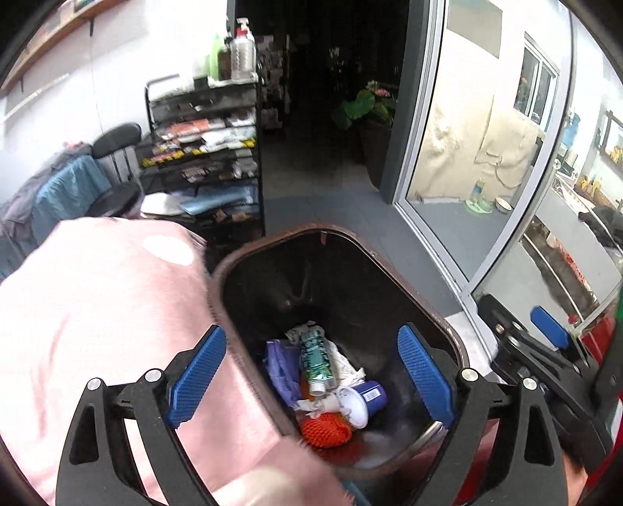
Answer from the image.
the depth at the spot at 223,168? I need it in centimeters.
Depth: 55.7 cm.
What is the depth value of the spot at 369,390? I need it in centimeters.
Somewhere near 36.6 cm.
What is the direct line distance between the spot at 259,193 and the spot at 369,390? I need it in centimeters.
They're about 61.7 cm apart.
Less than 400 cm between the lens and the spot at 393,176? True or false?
True.
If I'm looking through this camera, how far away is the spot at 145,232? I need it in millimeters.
266 mm, roughly.
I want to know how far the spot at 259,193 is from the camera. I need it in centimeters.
71.3 cm from the camera.
